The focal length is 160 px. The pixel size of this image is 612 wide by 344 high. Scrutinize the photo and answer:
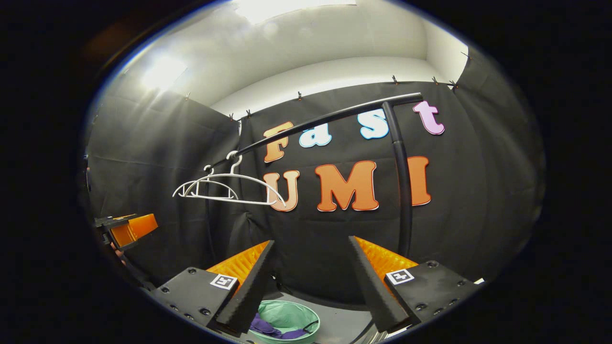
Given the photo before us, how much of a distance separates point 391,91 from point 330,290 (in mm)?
1745

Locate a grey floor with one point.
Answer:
(342, 321)

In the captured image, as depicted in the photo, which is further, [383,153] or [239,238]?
[239,238]

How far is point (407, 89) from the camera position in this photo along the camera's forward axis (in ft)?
2.585

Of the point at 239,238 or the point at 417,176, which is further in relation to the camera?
the point at 239,238

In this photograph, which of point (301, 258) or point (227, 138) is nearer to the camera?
point (301, 258)

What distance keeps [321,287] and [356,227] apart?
64.3 centimetres

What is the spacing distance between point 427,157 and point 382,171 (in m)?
0.329

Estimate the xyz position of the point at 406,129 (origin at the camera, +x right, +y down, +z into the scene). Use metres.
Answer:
(0.636, -0.339, 0.791)

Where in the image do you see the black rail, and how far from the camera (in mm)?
(325,118), 295 mm

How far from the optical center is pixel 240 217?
121.0cm

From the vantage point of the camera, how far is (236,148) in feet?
4.310

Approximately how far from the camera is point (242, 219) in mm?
1222

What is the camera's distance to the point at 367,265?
0.086 m

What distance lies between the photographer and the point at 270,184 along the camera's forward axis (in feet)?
3.816

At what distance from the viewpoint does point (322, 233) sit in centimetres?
93.2

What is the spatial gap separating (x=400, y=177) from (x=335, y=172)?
2.452ft

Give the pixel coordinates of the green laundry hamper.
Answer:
(296, 316)

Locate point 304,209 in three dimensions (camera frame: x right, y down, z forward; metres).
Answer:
(-0.016, 0.259, 1.010)

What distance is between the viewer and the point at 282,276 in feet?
3.413
